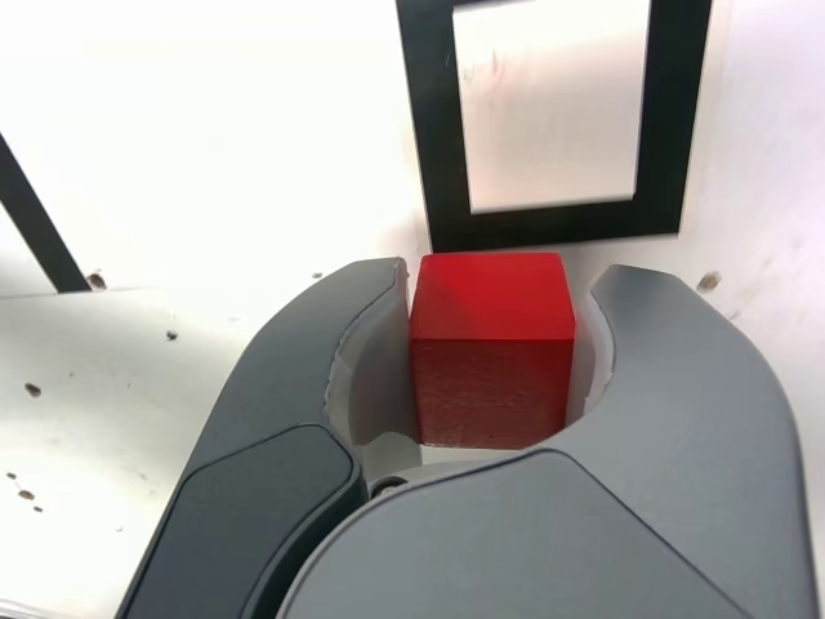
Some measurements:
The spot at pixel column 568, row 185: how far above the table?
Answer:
0.000 m
